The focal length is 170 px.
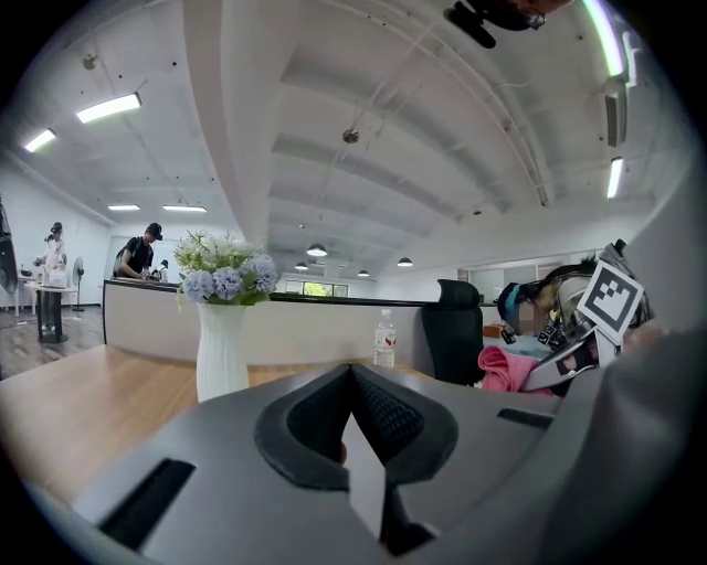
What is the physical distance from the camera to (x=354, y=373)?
3.90 inches

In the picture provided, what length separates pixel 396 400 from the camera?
0.214 feet

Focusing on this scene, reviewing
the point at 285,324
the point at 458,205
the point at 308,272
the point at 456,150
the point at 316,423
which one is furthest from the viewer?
the point at 308,272

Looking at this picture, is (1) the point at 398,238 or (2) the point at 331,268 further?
(2) the point at 331,268

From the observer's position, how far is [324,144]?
2333 mm

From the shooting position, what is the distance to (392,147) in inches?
92.37

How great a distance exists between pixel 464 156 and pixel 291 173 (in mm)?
3337

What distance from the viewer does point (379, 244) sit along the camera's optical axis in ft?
20.067

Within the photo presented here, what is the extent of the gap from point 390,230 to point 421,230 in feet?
3.572

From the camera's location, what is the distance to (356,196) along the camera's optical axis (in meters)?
3.756

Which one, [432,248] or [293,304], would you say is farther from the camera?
[432,248]

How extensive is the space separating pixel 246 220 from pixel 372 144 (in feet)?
8.051

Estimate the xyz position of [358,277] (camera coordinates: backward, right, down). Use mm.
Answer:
(-6561, 376, -255)

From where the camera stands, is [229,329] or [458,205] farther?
[458,205]

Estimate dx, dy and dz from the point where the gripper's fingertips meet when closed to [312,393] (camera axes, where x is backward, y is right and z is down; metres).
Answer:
(0.041, -0.025, -0.002)

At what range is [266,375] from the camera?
17.52 inches

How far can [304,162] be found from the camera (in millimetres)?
2708

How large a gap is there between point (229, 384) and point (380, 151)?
347.8 cm

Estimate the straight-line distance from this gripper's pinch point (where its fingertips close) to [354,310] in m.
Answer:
0.567

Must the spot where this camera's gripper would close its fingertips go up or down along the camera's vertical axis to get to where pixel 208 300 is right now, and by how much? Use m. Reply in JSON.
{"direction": "up", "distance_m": 0.031}

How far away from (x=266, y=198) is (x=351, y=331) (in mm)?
4119

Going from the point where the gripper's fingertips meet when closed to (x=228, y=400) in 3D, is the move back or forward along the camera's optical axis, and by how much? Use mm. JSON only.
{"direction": "back", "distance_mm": 56}

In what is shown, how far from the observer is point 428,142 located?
2068mm

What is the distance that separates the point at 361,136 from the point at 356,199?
1.696 metres

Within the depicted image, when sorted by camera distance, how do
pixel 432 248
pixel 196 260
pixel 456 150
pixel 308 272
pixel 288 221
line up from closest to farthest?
pixel 196 260
pixel 456 150
pixel 288 221
pixel 432 248
pixel 308 272

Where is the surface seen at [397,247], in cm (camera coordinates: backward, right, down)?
(-635.1, 190.2, -143.5)

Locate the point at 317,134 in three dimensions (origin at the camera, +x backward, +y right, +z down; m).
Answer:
(-2.127, -0.504, -2.426)
